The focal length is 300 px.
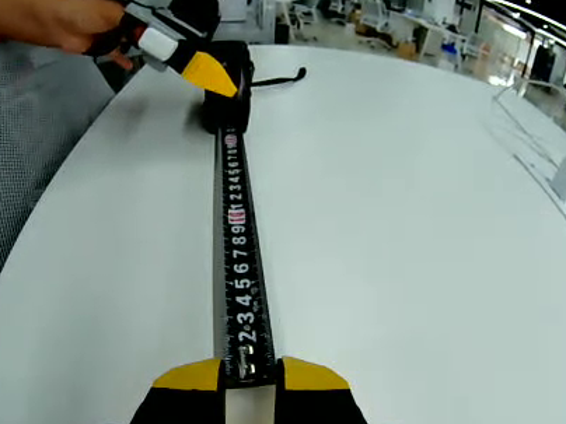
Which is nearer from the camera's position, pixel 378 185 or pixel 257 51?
pixel 378 185

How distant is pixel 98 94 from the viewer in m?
0.35

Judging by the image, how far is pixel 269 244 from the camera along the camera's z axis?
18.8 cm

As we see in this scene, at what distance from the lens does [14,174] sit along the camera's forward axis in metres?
0.20

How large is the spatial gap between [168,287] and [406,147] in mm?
264

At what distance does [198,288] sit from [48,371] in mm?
105

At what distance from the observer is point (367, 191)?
0.23 m

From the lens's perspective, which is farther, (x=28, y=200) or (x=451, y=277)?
(x=28, y=200)

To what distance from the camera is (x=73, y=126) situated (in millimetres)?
292

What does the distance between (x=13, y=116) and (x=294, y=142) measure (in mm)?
294

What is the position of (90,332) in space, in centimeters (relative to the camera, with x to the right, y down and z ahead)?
(-10.5, 6.8, 13.0)

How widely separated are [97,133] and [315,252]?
26.8 centimetres

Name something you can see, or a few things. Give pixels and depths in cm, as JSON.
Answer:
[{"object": "blade", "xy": [237, 255], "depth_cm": 16.3}, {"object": "case", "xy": [227, 114], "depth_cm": 26.6}]

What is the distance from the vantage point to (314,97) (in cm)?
36.1

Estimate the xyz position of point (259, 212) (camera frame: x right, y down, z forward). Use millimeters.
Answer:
(-16, 0, 208)

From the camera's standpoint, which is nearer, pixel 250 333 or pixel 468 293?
pixel 250 333

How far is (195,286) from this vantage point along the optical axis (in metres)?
0.16

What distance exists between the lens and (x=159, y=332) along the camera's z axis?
0.14 meters
